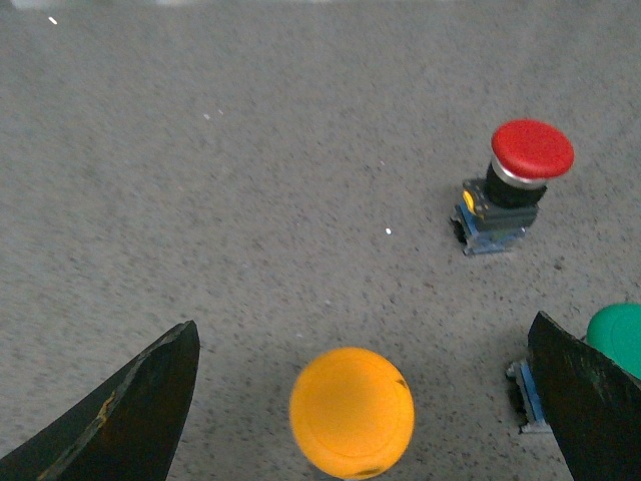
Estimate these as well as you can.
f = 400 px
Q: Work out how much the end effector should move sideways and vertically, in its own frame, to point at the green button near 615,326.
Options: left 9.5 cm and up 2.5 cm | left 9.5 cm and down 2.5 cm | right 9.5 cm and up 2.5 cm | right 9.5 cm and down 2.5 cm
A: right 9.5 cm and down 2.5 cm
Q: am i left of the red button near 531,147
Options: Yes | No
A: Yes
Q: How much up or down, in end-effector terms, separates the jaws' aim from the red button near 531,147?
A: up 1.5 cm
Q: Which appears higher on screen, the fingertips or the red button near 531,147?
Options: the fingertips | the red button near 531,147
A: the red button near 531,147
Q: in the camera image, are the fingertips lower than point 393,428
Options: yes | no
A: no
